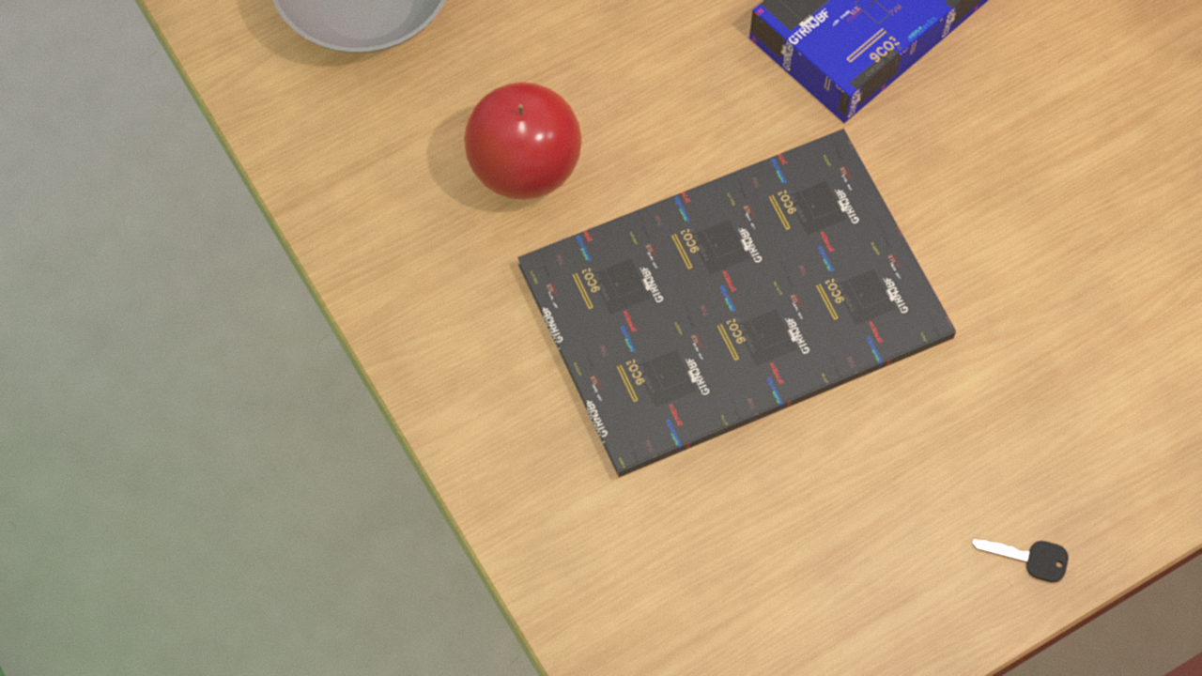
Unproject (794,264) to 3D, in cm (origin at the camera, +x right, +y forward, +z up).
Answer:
(12.4, 138.9, 4.7)

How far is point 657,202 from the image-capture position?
1406 mm

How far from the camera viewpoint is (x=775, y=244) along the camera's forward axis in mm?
1394

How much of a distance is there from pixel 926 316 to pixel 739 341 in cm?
12.0

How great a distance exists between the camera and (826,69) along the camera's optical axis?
55.77 inches

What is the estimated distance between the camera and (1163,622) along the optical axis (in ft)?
6.409

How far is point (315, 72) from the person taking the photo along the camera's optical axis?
1459mm

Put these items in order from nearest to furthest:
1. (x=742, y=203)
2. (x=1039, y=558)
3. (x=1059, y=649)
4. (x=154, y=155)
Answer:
(x=1039, y=558), (x=742, y=203), (x=1059, y=649), (x=154, y=155)

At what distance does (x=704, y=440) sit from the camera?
1350 millimetres

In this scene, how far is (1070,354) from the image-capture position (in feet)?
4.516

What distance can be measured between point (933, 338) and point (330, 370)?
829 mm

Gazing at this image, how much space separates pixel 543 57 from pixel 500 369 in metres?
0.230

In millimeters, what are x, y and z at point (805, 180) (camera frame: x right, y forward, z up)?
(133, 1413, 103)

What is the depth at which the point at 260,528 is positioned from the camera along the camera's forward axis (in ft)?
6.523

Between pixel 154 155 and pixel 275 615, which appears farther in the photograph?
pixel 154 155

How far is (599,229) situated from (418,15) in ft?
0.669

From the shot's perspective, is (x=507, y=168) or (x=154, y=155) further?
(x=154, y=155)
